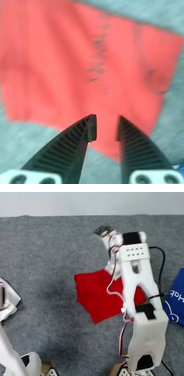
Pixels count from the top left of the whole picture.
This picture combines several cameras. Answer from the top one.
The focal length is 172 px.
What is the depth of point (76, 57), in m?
0.18
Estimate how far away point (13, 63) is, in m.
0.18
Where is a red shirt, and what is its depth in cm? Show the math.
Location: (78, 65)
Opposite edges: (55, 127), (95, 8)
Apparent size = √((95 − 55)² + (127 − 8)²) = 126 px
Real size ≈ 14.4 cm
Depth = focal length × real size / apparent size = 172 × 14.4 / 126 = 19.7 cm
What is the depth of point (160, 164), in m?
0.08
